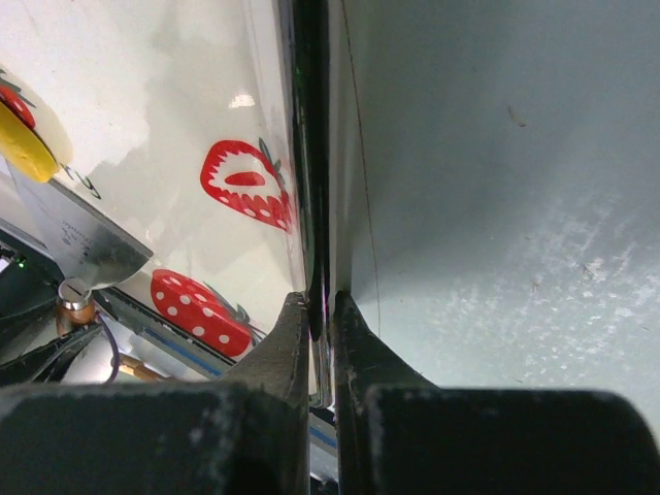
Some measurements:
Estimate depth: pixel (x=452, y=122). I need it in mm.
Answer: ~73 millimetres
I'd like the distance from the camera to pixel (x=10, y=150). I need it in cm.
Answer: ~16.3 centimetres
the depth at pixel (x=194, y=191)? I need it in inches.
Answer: ~5.4 inches
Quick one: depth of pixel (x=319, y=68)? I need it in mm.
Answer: ~76 millimetres
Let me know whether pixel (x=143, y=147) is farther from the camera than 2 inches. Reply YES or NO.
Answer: YES
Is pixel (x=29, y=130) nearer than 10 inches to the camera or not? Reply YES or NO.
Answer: YES
